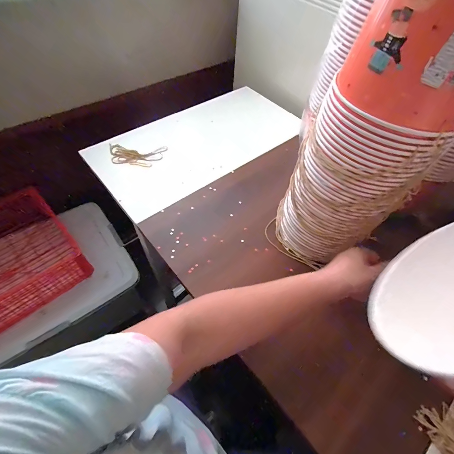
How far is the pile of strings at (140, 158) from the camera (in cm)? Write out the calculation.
Edge pixels: (109, 147), (167, 150)
Real size ≈ 14.2 cm
Size in pixels = sqrt((167 - 109)^2 + (150 - 147)^2) = 58 px
Focal length ≈ 260 px
Distance from the camera = focal length * real size / size in pixels = 260 * 14.2 / 58 = 63.7 cm
